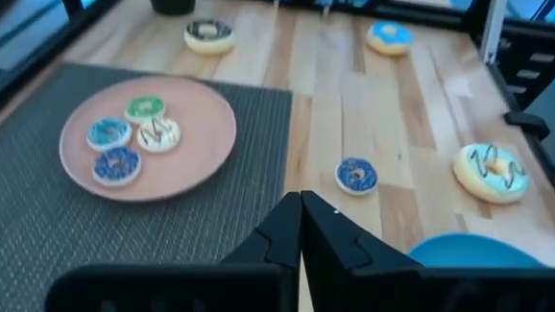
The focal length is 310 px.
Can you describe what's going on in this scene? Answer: A dark gripper reaches over a wooden table set with colorful toy-like donuts. Some of the donuts sit on a pink plate on a dark gray mat, while others are spread across the bare wood. Part of a blue dish is visible near the bottom right.
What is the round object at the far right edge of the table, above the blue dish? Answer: A donut with light blue icing
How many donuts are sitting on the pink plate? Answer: Four donuts
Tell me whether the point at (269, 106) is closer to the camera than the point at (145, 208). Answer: No
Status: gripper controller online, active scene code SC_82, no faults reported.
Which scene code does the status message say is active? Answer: The active scene code is SC_82.
